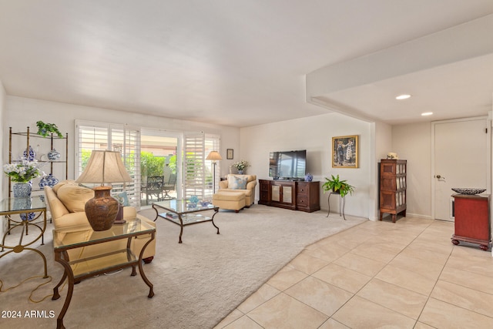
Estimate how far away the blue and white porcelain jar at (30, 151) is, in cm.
402.3
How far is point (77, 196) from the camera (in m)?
2.484
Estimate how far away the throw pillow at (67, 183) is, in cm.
305.2
